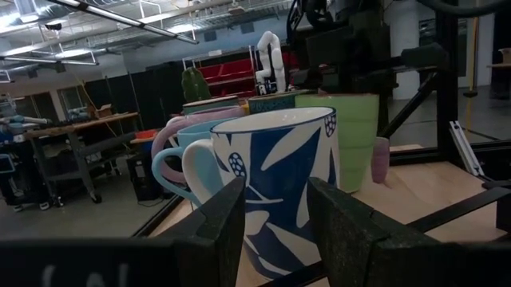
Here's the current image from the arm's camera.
the blue mug at column 274, row 147 distance along gripper axis - 3 cm
side offset the lavender mug at column 226, row 112 - left by 5 cm
fingertip plane to the lavender mug at column 226, row 112 - 23 cm
